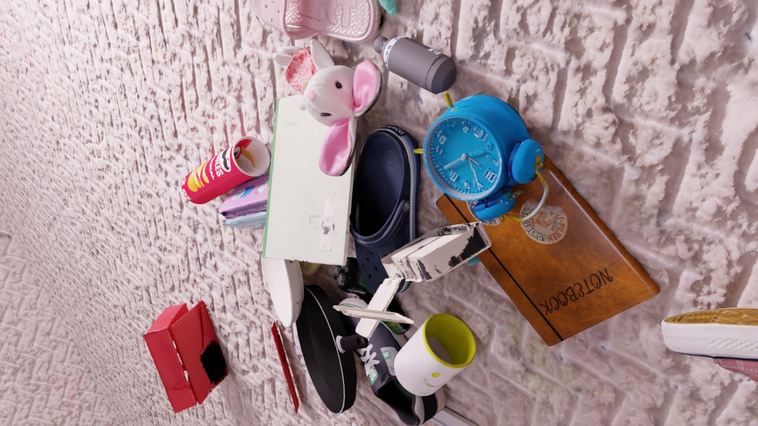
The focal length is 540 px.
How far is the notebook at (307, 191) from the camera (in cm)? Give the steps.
Edges: (297, 95), (282, 258)
Actual size ≈ 23.9 cm
Apparent size = √((297 − 282)² + (258 − 95)²) = 164 px
Distance = focal length × actual size / apparent size = 540 × 23.9 / 164 = 78.7 cm
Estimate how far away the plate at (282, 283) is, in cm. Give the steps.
Edges: (265, 226), (296, 320)
Actual size ≈ 17.3 cm
Apparent size = √((296 − 265)² + (320 − 226)²) = 99 px
Distance = focal length × actual size / apparent size = 540 × 17.3 / 99 = 94.4 cm
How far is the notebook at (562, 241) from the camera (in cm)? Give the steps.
Edges: (445, 194), (562, 341)
Actual size ≈ 22.7 cm
Apparent size = √((562 − 445)² + (341 − 194)²) = 188 px
Distance = focal length × actual size / apparent size = 540 × 22.7 / 188 = 65.2 cm
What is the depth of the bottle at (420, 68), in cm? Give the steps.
Edges: (374, 42), (454, 81)
Actual size ≈ 10.7 cm
Apparent size = √((454 − 374)² + (81 − 42)²) = 89 px
Distance = focal length × actual size / apparent size = 540 × 10.7 / 89 = 64.9 cm
